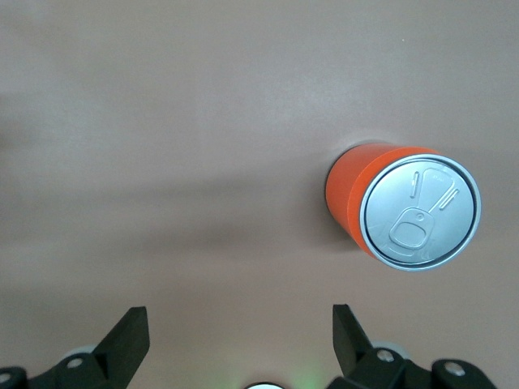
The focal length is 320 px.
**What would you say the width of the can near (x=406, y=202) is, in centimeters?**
16.6

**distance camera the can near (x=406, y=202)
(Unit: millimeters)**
423

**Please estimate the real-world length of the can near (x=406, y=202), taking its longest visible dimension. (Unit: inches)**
9.8

